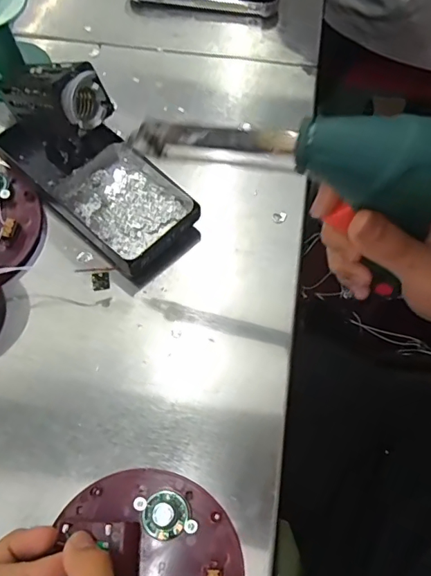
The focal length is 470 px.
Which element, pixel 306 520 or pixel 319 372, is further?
pixel 319 372

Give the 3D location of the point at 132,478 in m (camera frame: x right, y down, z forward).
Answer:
(-0.054, 0.124, 0.289)

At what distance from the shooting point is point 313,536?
0.50 meters

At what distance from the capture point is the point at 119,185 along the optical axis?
0.39 meters

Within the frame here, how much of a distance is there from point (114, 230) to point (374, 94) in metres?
0.84

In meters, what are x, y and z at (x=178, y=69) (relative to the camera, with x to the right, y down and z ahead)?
(-0.036, -0.207, 0.482)

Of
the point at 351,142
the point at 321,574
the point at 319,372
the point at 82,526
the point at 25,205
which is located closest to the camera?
the point at 351,142

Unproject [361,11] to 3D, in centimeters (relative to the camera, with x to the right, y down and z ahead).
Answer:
(22.3, -41.5, 77.8)

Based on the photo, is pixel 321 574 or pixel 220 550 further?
pixel 321 574

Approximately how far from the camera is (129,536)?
0.854ft

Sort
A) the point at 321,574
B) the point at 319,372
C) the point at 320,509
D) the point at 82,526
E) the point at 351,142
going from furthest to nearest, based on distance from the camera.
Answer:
the point at 319,372, the point at 320,509, the point at 321,574, the point at 82,526, the point at 351,142

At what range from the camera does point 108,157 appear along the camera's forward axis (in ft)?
1.28

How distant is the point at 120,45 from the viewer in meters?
0.49

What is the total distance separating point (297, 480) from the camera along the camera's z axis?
0.54 meters

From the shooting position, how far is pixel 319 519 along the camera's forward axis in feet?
1.68

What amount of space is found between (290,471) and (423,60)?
72.6 centimetres

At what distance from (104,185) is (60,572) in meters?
0.28

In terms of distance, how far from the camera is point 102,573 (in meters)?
0.23

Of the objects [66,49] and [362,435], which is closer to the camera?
[66,49]

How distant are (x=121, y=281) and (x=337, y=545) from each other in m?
0.38

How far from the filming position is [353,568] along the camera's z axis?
0.48m

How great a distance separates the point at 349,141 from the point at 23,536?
0.892 feet

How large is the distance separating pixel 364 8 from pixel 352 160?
2.188ft
